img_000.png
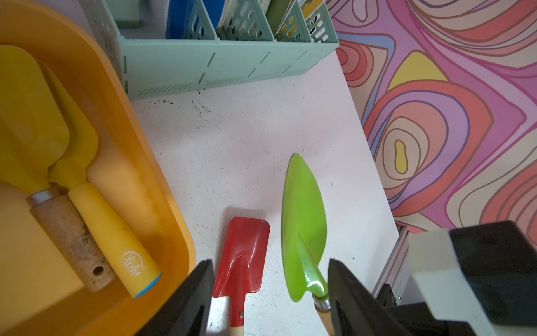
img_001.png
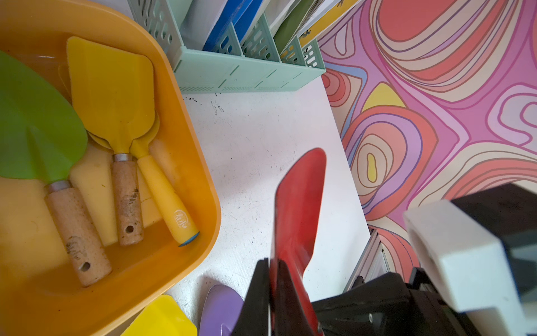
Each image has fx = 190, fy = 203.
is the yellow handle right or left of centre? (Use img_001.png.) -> left
